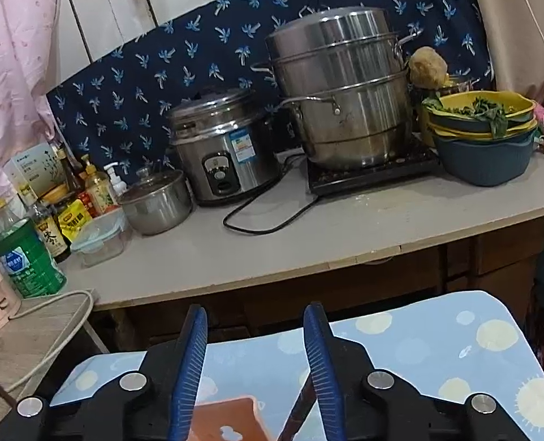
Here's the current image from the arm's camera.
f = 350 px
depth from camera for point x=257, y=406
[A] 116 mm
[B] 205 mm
[B] 205 mm
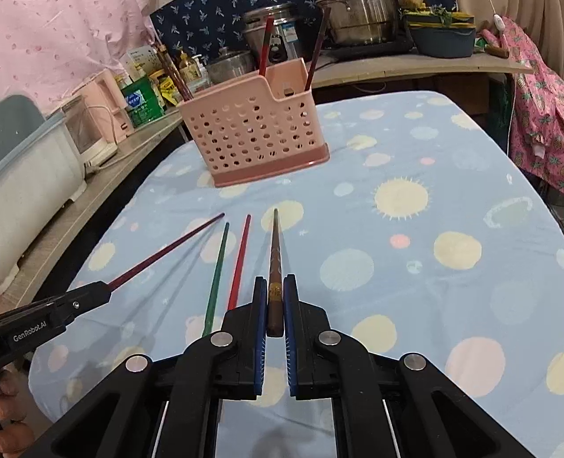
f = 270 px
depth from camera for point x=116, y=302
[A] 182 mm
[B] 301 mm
[B] 301 mm
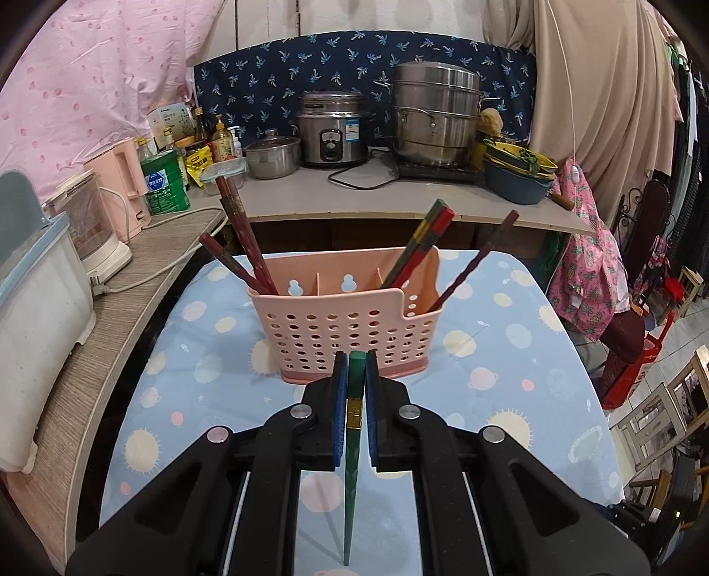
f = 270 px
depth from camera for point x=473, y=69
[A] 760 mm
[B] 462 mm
[A] 760 mm
